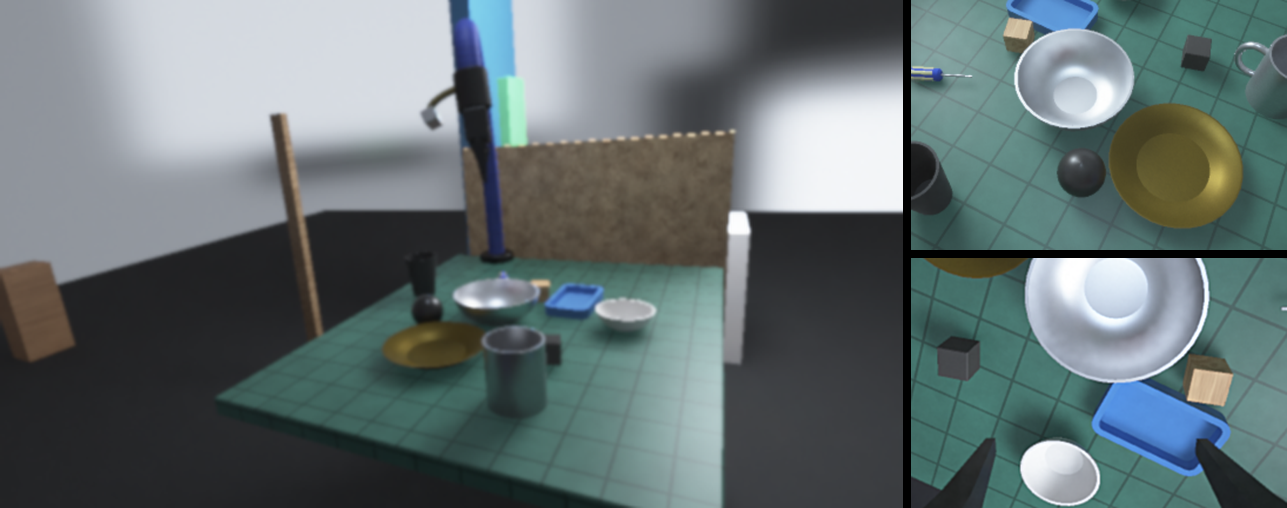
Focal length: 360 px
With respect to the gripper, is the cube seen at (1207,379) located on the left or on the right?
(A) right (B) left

(A)

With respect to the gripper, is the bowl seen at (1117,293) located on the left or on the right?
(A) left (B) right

(B)

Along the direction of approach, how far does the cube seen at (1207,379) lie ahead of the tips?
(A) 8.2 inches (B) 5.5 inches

(A)

